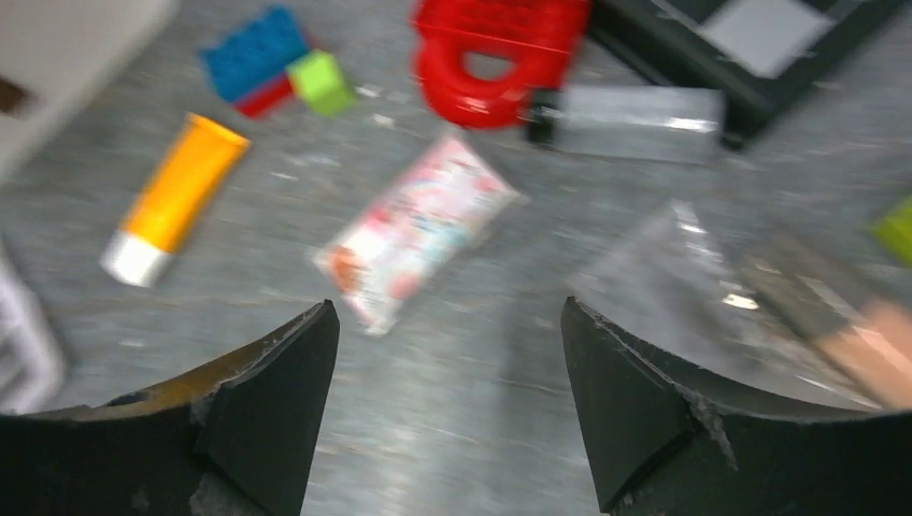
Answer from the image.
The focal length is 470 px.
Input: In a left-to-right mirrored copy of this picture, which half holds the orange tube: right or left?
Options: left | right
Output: right
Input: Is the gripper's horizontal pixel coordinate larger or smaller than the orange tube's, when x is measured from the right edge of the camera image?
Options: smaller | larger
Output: smaller
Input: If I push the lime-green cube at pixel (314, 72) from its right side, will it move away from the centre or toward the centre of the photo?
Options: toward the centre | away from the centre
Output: away from the centre
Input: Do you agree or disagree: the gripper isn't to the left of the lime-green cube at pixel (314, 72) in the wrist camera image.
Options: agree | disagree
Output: agree
